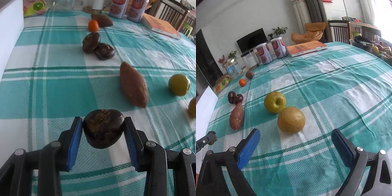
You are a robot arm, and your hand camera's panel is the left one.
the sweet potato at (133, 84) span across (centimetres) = 4.0
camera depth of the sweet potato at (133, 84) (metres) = 0.186
